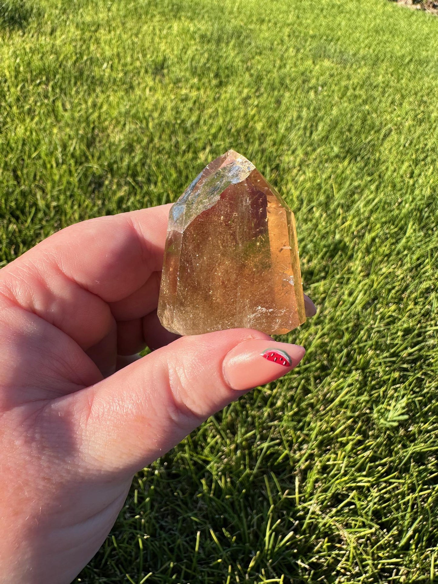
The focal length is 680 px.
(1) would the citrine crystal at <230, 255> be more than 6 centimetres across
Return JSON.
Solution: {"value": false}
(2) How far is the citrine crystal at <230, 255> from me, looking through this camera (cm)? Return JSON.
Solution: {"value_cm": 17.5}
